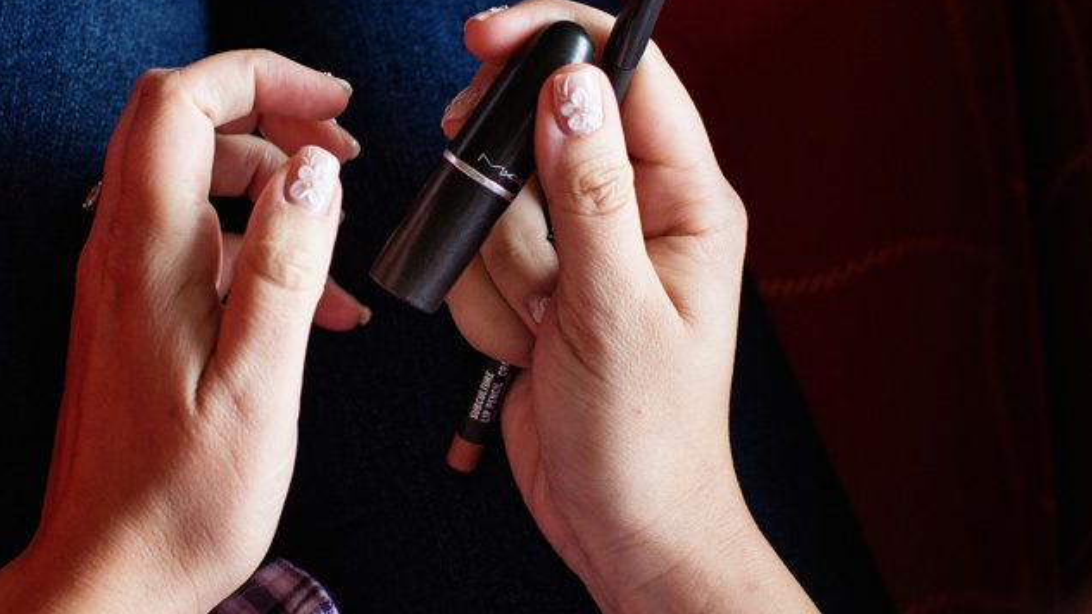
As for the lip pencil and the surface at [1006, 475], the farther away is the surface at [1006, 475].
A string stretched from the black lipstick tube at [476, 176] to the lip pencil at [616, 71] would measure 0.040 m.
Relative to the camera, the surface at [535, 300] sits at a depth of 0.375 m.
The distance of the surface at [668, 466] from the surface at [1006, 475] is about 0.152 m.
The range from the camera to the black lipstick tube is 0.346 m.
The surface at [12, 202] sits 0.386 m from the camera.
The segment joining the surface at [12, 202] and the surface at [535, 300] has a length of 0.133 m.
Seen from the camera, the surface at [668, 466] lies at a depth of 0.360 m.
